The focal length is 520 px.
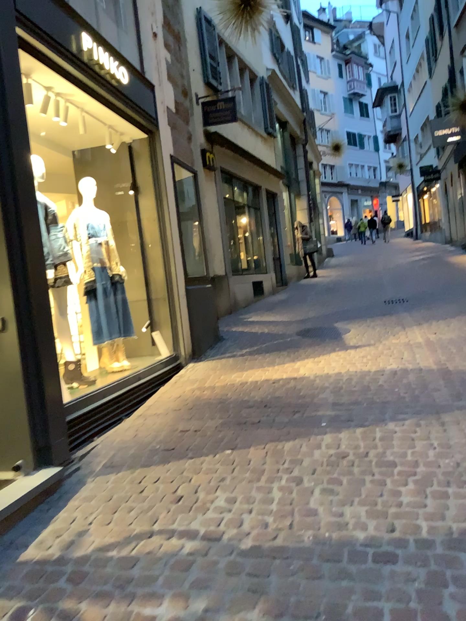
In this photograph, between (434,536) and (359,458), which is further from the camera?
(359,458)

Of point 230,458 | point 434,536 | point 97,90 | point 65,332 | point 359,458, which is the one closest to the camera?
point 434,536

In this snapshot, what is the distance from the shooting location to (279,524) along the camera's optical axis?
234 cm

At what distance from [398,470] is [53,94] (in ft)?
12.3

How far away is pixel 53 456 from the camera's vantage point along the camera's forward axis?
3170mm

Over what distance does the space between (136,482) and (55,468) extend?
54 centimetres

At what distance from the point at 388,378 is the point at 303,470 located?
1769 millimetres

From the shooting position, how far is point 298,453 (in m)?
3.08

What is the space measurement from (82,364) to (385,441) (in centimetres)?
249

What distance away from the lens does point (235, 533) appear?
90.5 inches

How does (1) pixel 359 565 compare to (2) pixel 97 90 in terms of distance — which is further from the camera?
(2) pixel 97 90

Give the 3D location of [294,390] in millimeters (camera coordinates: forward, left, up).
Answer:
(4297, -515, -725)

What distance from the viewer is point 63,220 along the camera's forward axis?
14.0ft

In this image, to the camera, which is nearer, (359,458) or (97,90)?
(359,458)

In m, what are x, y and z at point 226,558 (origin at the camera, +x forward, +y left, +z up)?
(2.12, 0.03, -1.05)

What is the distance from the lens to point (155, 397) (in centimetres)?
445

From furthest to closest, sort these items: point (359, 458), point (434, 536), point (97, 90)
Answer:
1. point (97, 90)
2. point (359, 458)
3. point (434, 536)

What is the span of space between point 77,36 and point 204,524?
3.67 metres

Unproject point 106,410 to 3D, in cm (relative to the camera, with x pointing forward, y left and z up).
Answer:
(402, 98, -83)

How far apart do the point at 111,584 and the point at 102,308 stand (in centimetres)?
323

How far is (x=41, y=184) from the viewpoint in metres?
3.95

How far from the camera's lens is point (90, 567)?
216cm

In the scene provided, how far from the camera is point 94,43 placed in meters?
4.37
